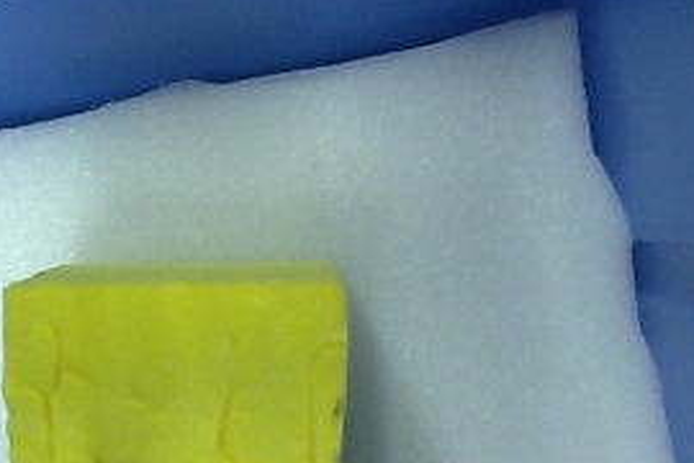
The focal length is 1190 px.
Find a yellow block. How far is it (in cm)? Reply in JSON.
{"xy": [173, 459], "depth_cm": 20.5}
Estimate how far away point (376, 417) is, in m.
0.257
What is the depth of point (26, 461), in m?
0.206
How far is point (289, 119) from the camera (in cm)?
25.6
